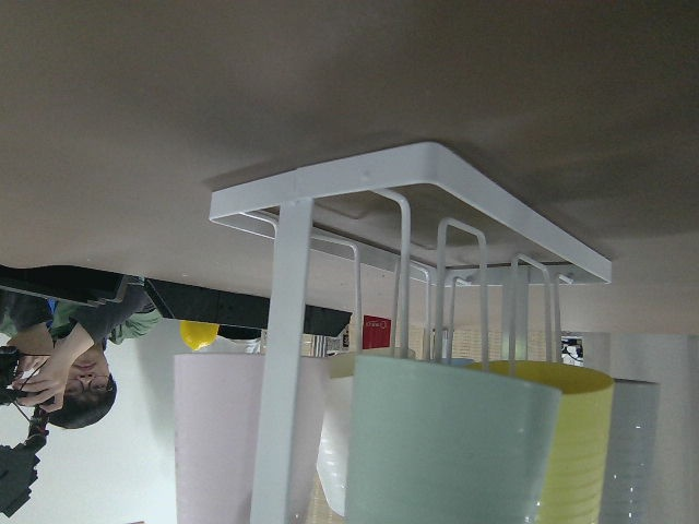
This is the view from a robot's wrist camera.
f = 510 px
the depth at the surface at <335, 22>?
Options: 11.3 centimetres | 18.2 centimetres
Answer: 11.3 centimetres
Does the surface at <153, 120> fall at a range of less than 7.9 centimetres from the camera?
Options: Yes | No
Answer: No
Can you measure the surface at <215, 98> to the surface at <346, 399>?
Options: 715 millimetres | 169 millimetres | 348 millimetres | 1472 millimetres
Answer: 169 millimetres
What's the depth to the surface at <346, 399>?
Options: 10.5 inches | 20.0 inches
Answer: 10.5 inches
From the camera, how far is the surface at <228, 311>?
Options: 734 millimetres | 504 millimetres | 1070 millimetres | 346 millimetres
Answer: 734 millimetres
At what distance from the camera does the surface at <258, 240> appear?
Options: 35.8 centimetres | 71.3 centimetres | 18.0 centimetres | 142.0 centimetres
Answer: 35.8 centimetres
